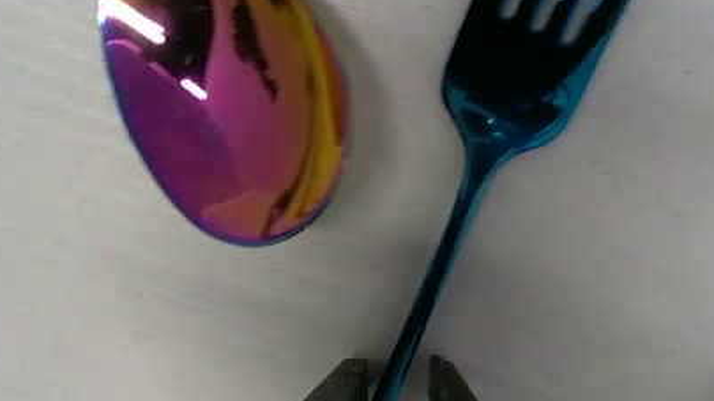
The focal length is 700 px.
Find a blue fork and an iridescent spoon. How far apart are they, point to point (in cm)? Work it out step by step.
Blue fork: at (515, 83), depth ≈ 11.8 cm
Iridescent spoon: at (223, 71), depth ≈ 9.8 cm
Offset across the image ≈ 4.4 cm
Depth offset = 11.8 − 9.8 = 2.0 cm
Distance = √(offset across the image² + depth offset²) = √(4.4² + 2.0²) = 4.8 cm
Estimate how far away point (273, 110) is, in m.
0.10
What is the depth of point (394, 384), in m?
0.15
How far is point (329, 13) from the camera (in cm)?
11.5
